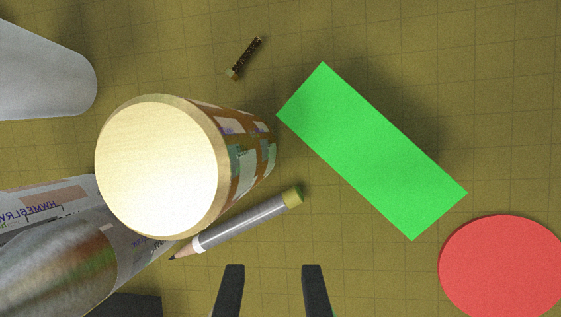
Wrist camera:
(1) From where the camera is, is the can seen at (x=179, y=162) the more distant one compared to the block seen at (x=370, y=152)? Format: JSON
Solution: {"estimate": false}
(2) How much depth separates the bottle seen at (x=71, y=264) from the coaster seen at (x=501, y=267) in centimetres? Format: JSON
Solution: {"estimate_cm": 7.8}
(3) From where this photo was taken, how far away is the marker seen at (x=243, y=222) in centimetres? Format: JSON
Solution: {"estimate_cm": 21.8}
(4) Say which is more distant from the camera: the point at (x=16, y=288) or the bolt seen at (x=243, y=59). Format: JSON
Solution: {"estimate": "bolt seen at (x=243, y=59)"}
(5) Depth reading at the point at (x=29, y=253) in centimetres? Format: JSON
Solution: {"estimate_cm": 11.5}
(6) Please compute the straight-line distance between the point at (x=75, y=33) and the block seen at (x=370, y=152). (in centimetres) Format: JSON
Solution: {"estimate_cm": 29.0}
(7) depth of the point at (x=432, y=249)
(in centimetres) Format: JSON
Solution: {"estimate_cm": 21.0}
